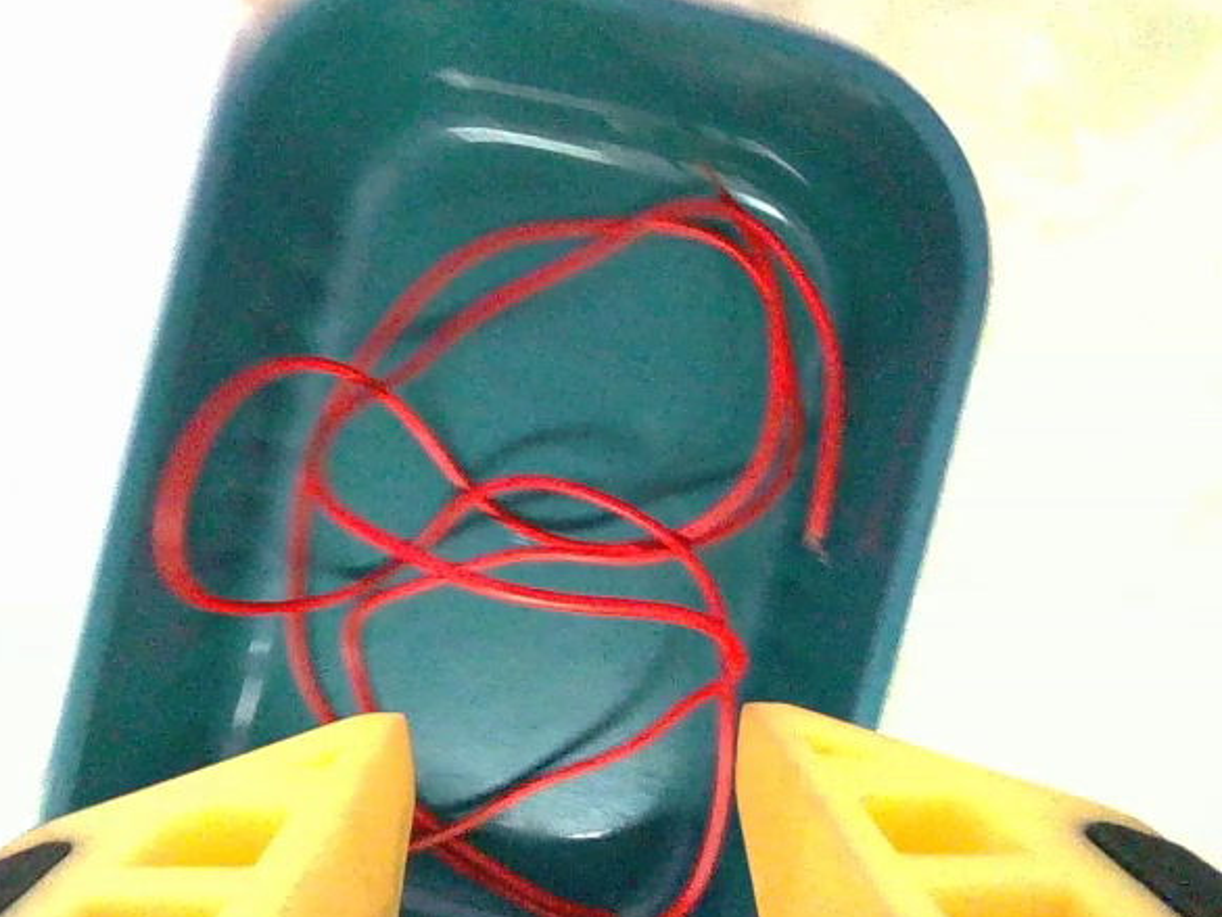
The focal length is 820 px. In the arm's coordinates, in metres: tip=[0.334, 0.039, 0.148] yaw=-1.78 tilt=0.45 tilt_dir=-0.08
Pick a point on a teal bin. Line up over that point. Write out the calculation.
Teal bin: pixel (435, 103)
Where the gripper would land: (601, 568)
Offset right in the image ≈ -0.040 m
Offset up in the image ≈ 0.123 m
Image right, in the arm's axes = (cos(yaw), sin(yaw)) = (cos(-1.78), sin(-1.78)) = (-0.208, -0.978)
Image up, in the arm's axes = (-sin(yaw), cos(yaw)) = (0.978, -0.208)
Move = offset right × image right + offset up × image up = -0.040 × (-0.208, -0.978) + 0.123 × (0.978, -0.208) = (0.129, 0.014) m
Goal = tip + move = (0.334, 0.039) + (0.129, 0.014) = (0.463, 0.053) m
Length of the move = √(0.129² + 0.014²) = 0.130 m
Lined up already (within 0.02 m)? 0.130 ≥ 0.02, so no
